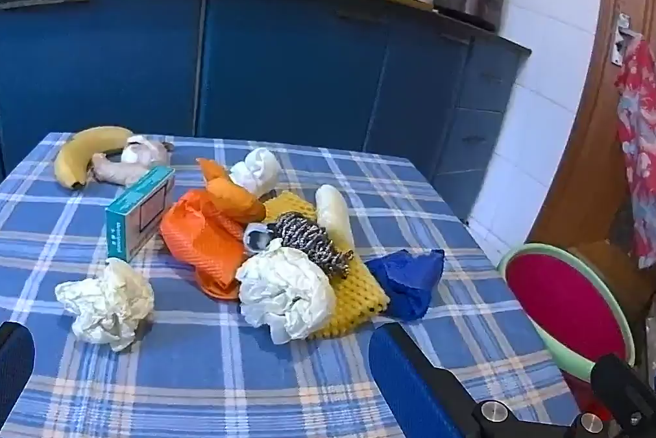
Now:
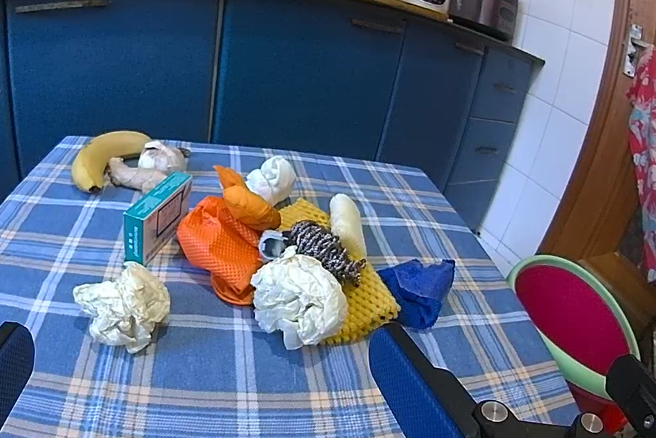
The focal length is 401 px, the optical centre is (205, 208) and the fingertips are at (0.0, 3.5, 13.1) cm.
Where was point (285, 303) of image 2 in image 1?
[272, 297]
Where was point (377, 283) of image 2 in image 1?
[366, 275]
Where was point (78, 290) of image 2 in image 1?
[60, 288]
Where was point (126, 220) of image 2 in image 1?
[108, 216]
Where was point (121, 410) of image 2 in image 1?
[107, 410]
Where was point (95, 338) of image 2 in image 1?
[78, 337]
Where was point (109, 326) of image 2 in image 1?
[92, 324]
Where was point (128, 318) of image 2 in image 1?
[110, 315]
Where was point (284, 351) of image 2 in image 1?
[271, 346]
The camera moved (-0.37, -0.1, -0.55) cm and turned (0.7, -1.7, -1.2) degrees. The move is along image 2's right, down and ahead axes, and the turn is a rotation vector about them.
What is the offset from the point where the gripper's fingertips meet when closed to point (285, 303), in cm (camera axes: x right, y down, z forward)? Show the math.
Same point in image 1: (272, 297)
Lens distortion: small
Corrected for the turn = (272, 297) rotated by (-0.7, 1.7, 1.2) degrees = (283, 304)
Disparity in x = 283 - 285 = -2 px, too small to triangulate
Depth ~ 25.6 cm
Right of the camera ~ 5.3 cm
Down from the camera ~ 6.3 cm
From the fingertips = (right, down, depth) - fingertips = (5.3, 6.3, 25.6) - (0.0, 3.5, 13.1) = (5.3, 2.8, 12.5) cm
Between the fingers? no
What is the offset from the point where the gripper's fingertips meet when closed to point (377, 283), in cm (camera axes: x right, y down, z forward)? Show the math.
Same point in image 1: (366, 275)
Lens distortion: too large to triangulate
Depth ~ 28.6 cm
Right of the camera ~ 13.4 cm
Down from the camera ~ 5.8 cm
From the fingertips = (right, down, depth) - fingertips = (13.4, 5.8, 28.6) - (0.0, 3.5, 13.1) = (13.4, 2.3, 15.5) cm
Between the fingers? no
